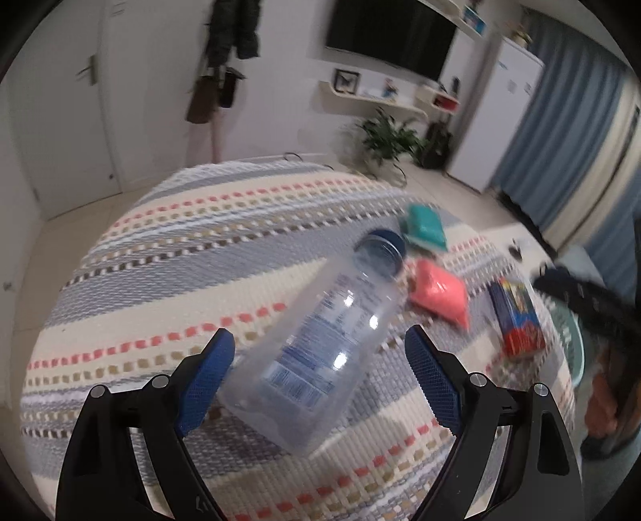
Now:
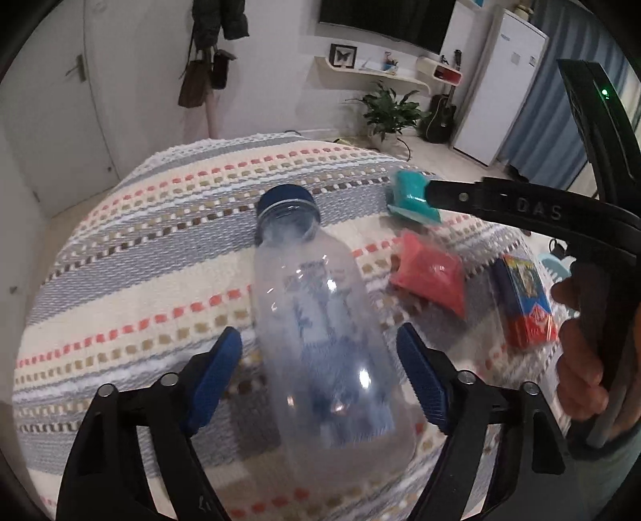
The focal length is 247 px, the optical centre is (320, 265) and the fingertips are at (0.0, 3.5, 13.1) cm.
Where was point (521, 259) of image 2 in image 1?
[513, 281]
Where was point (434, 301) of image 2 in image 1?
[443, 316]
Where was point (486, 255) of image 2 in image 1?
[483, 278]
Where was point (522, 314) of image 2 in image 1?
[515, 327]
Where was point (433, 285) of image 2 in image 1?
[444, 302]
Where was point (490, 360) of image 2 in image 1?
[489, 367]
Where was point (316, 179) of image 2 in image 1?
[341, 208]
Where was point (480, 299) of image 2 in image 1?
[478, 315]
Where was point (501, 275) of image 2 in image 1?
[496, 295]
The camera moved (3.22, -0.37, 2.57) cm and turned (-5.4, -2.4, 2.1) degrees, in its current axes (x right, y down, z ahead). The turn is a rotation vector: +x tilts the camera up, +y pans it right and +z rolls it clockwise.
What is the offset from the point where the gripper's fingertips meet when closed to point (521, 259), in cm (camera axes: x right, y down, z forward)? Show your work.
In image 1: (513, 281)
Lens distortion: too large to triangulate
Estimated depth ≈ 18.4 cm
Right of the camera ≈ 19.8 cm
Down from the camera ≈ -0.5 cm
Offset = (right, down, depth) − fingertips = (19.8, -0.5, 18.4) − (0.0, 3.5, 13.1) = (19.8, -4.0, 5.3) cm
If I closed now, would that point be between the fingertips? no
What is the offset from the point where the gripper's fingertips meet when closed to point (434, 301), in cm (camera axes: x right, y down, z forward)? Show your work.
In image 1: (443, 316)
Lens distortion: too large to triangulate
Estimated depth ≈ 15.3 cm
Right of the camera ≈ 7.7 cm
Down from the camera ≈ 2.4 cm
Offset = (right, down, depth) − fingertips = (7.7, 2.4, 15.3) − (0.0, 3.5, 13.1) = (7.7, -1.1, 2.2) cm
If I closed now, would that point be between the fingertips? no
